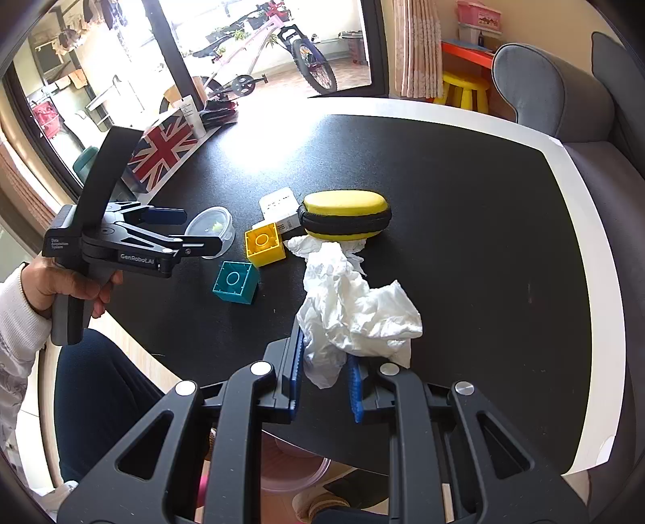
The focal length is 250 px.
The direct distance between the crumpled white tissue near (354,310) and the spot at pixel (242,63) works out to 173.8 centimeters.
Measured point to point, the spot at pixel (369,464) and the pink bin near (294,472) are 41.2 centimeters apart.
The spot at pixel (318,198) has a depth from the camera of 20.4 centimeters.
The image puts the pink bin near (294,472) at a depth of 38.3 centimeters.
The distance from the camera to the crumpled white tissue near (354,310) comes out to 9.1 centimeters.
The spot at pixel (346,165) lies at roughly 29.3 centimeters from the camera.
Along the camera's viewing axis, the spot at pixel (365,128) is 34.0 centimeters out.
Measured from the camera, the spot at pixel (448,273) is 19.2 centimeters away.
